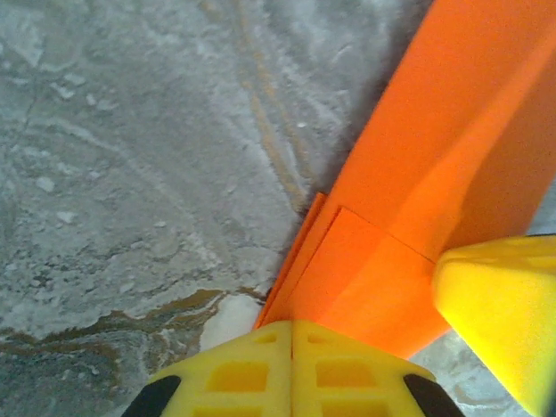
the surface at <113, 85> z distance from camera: 0.066 metres.
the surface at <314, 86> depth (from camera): 0.083 metres.
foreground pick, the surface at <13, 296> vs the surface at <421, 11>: The surface at <13, 296>.
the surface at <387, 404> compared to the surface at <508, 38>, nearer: The surface at <387, 404>.
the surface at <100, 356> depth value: 0.076 metres.
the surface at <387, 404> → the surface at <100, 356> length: 0.060 metres.
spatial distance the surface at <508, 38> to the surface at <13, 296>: 0.140 metres.
